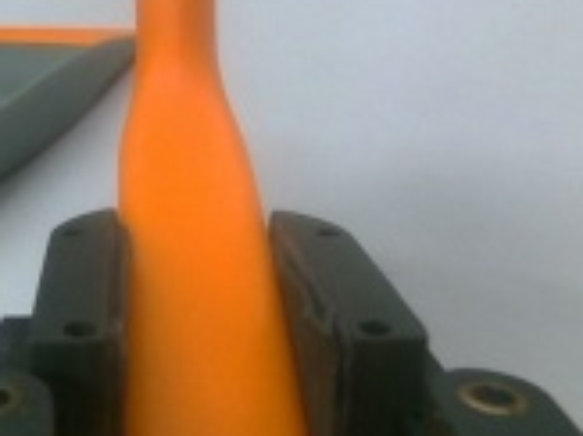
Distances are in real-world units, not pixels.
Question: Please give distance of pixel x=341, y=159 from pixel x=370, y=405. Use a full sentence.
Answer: The distance separating pixel x=341, y=159 and pixel x=370, y=405 is roughly 0.134 metres.

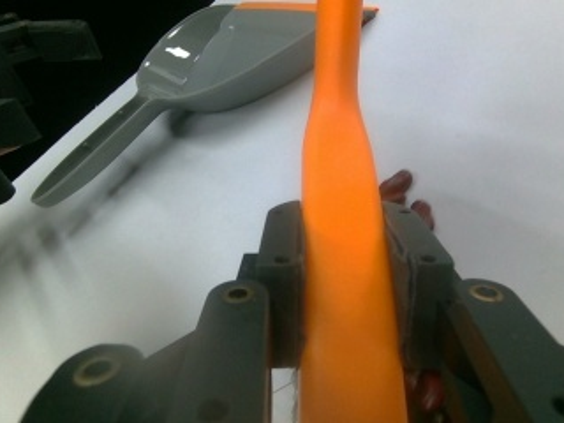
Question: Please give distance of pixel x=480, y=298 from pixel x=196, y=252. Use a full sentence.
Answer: The distance separating pixel x=480, y=298 and pixel x=196, y=252 is roughly 0.170 metres.

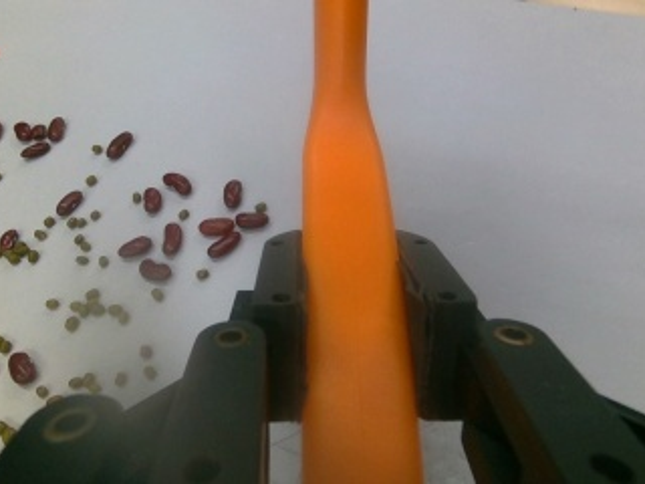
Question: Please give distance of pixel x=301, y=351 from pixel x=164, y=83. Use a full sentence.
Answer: The distance separating pixel x=301, y=351 and pixel x=164, y=83 is roughly 0.228 metres.

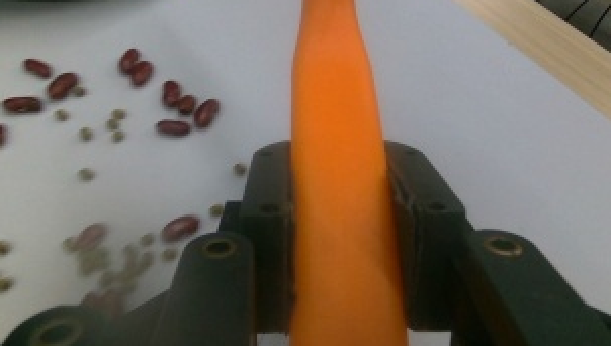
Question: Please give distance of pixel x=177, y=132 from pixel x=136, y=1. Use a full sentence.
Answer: The distance separating pixel x=177, y=132 and pixel x=136, y=1 is roughly 0.099 metres.

